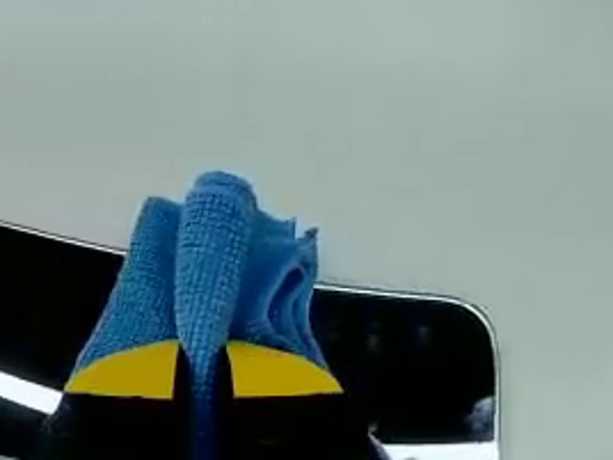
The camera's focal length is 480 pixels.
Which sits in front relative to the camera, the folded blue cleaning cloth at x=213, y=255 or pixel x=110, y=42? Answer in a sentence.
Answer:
The folded blue cleaning cloth at x=213, y=255 is closest.
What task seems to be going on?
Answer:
A gripper seems to be wiping a surface with a cloth.
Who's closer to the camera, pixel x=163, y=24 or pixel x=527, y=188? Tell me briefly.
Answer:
Going with pixel x=527, y=188.
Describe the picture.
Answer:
A black and yellow gripper holds a bunched blue cloth over a glossy black object with a thin bright edge, against a plain pale surface.
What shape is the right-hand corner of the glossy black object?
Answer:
Rounded
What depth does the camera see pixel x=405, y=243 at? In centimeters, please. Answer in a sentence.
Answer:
That's 18.5 centimeters.
